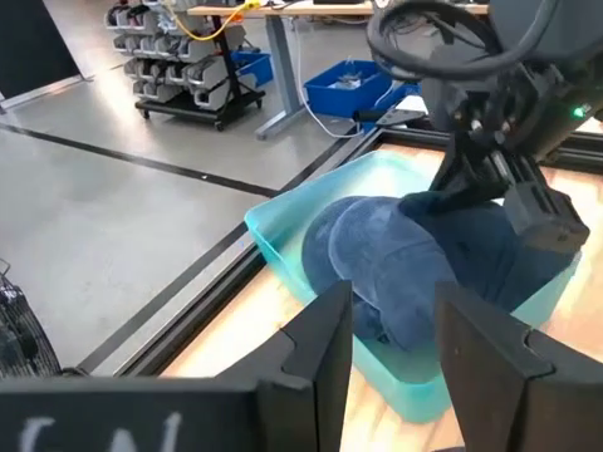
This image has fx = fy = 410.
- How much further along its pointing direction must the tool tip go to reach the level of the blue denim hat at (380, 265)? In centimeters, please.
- About 17.2 cm.
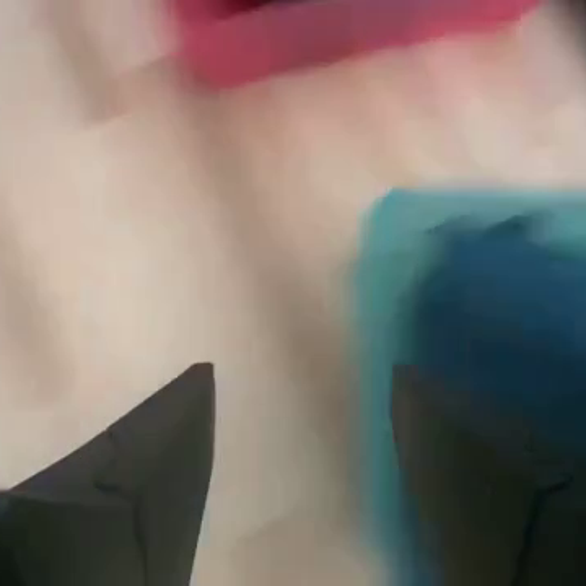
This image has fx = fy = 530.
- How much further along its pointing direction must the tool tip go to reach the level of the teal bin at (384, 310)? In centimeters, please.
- About 13.8 cm.
